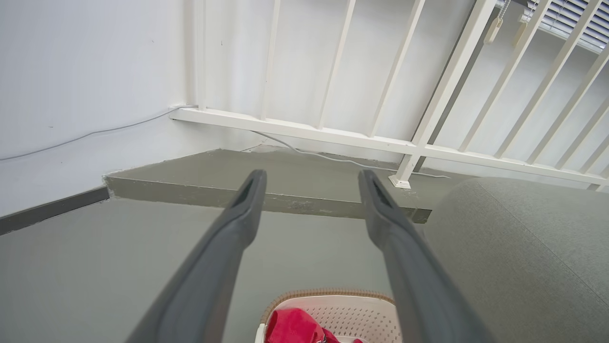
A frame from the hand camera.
Estimate depth: the surface at (161, 117). I need it in m. Roughly is fine.
=> 0.66 m
Which is the more faraway one, the surface at (280, 331) or the surface at (178, 85)?
=> The surface at (178, 85)
the depth at the surface at (245, 123) (m)? Roughly is fine.
=> 0.72 m
what depth is the surface at (145, 266) at
I need it in m. Roughly is fine.
=> 0.52 m
Checking: how far is the surface at (368, 300) from my camera right now (m)? Roughly is fine.
=> 0.45 m
What is the distance between the surface at (161, 117) and the surface at (245, 123), measured point to point (m)? Roughly is fine.
=> 0.24 m
Report the depth value at the surface at (400, 120). I need it in m. Roughly is fine.
=> 1.05 m
